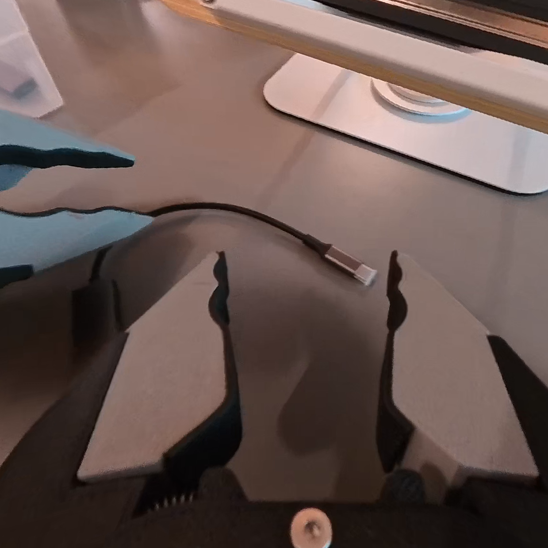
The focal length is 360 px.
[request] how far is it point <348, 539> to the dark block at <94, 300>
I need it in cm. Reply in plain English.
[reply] It comes to 18.1 cm.
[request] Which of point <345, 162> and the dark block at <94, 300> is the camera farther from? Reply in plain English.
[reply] Point <345, 162>, I'd say.
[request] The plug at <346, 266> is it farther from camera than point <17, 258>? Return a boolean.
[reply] True
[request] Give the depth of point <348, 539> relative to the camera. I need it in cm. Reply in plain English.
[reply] Maybe 4.7 cm.
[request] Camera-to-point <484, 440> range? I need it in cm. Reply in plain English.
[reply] Somewhere near 6.1 cm.
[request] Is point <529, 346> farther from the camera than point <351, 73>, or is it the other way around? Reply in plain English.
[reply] Point <351, 73> is the more distant one.
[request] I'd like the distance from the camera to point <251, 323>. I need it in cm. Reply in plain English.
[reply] The camera is 18.7 cm from point <251, 323>.
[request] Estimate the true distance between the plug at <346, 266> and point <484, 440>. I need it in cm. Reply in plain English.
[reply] Looks like 13.9 cm.
